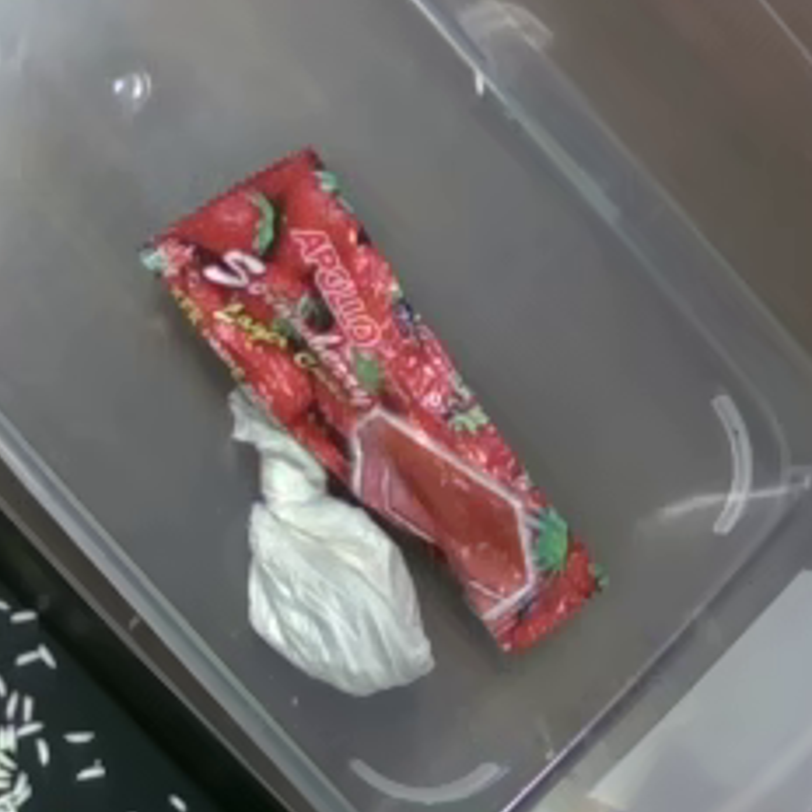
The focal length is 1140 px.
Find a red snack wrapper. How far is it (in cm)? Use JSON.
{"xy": [281, 278], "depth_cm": 28.0}
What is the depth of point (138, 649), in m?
0.273
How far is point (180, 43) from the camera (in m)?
0.305
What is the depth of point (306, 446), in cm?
27.1
